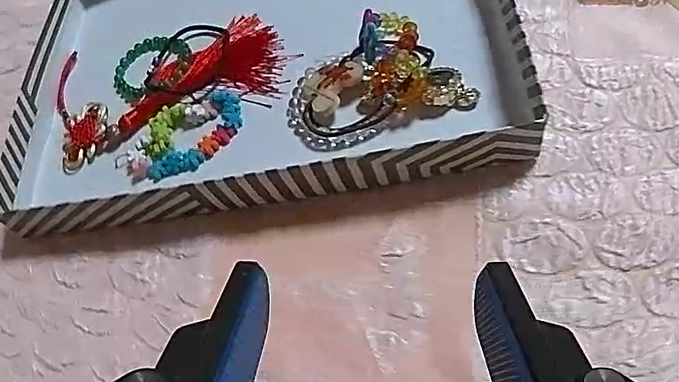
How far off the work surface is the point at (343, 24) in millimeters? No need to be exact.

around 0 mm

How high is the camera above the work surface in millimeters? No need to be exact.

around 252 mm

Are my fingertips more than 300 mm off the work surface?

no

